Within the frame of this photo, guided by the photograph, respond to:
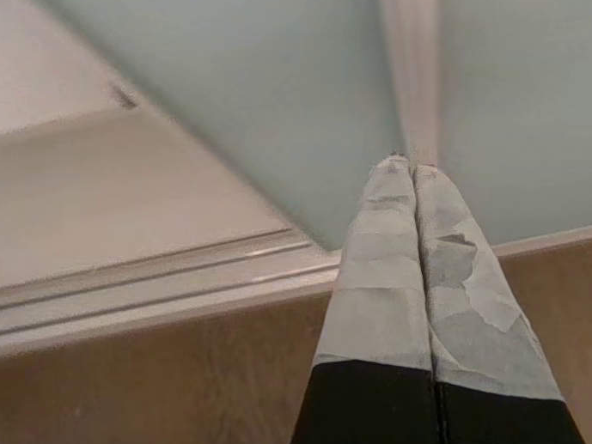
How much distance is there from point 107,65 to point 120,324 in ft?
2.252

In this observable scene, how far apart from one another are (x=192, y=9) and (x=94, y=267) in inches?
29.27

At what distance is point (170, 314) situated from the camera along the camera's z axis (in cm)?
88.4

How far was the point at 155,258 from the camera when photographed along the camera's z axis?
906 millimetres

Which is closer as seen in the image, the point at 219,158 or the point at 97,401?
the point at 219,158

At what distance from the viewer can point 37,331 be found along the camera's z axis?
0.921 meters

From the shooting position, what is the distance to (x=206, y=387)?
35.96 inches

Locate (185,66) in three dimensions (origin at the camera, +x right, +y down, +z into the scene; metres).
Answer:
(-0.057, -0.081, 0.293)

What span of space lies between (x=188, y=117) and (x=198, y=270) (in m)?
0.568

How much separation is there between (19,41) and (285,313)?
56.7 cm

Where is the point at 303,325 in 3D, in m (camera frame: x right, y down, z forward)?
(0.015, 0.167, 0.908)

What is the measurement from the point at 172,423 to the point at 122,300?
0.695 feet

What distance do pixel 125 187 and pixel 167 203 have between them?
82mm

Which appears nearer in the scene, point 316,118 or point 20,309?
point 316,118

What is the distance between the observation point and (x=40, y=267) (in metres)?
0.942

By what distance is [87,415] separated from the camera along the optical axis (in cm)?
94.3

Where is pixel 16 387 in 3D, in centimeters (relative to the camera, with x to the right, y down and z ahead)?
(-46.2, 27.6, 98.3)

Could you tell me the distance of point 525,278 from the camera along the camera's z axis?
2.767 ft

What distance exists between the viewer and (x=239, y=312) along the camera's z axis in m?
0.931

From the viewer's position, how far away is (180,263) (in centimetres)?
89.5
